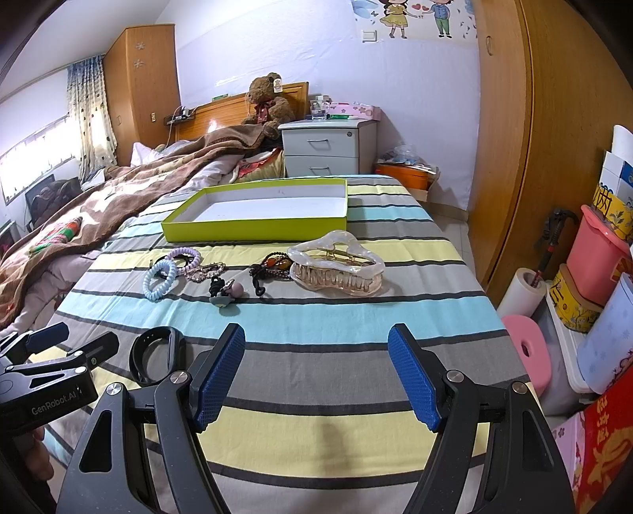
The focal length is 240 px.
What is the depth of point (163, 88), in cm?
152.8
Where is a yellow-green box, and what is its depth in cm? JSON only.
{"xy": [282, 209], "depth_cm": 38.6}
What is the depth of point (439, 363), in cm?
8.0
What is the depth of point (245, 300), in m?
0.230
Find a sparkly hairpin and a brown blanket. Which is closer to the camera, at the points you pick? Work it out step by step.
Sparkly hairpin: at (355, 270), depth: about 20.8 cm
Brown blanket: at (122, 193), depth: about 78.1 cm
Depths: 20.8 < 78.1
Answer: sparkly hairpin
